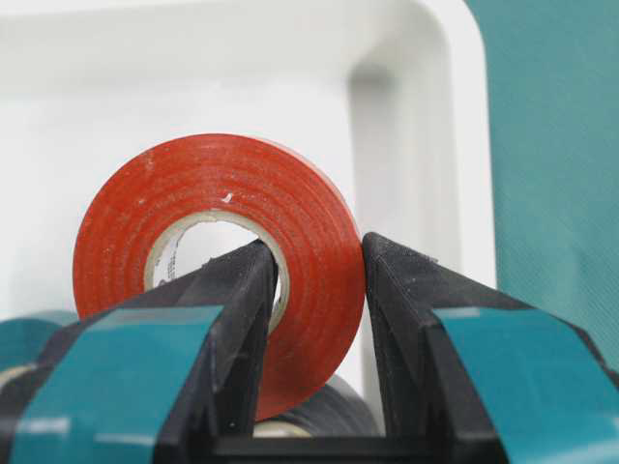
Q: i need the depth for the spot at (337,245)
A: 14.0 centimeters, roughly.
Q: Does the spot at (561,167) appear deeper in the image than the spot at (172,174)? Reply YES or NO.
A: YES.
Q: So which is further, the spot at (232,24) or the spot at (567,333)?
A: That's the spot at (232,24).
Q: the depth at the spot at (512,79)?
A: Roughly 21.9 centimeters from the viewpoint.
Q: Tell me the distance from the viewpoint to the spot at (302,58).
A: It's about 21.5 centimeters away.
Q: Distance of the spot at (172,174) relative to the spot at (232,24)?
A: My estimate is 8.0 centimeters.
